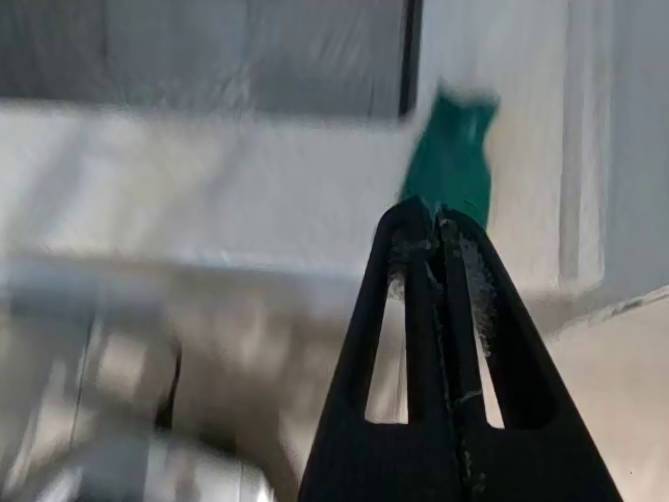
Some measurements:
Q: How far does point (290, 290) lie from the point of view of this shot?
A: 477 millimeters.
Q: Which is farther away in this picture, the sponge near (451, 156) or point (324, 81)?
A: Point (324, 81).
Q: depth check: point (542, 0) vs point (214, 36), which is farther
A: Point (214, 36).
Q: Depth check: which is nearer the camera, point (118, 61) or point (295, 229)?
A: Point (295, 229).
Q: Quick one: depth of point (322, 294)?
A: 474 millimeters.
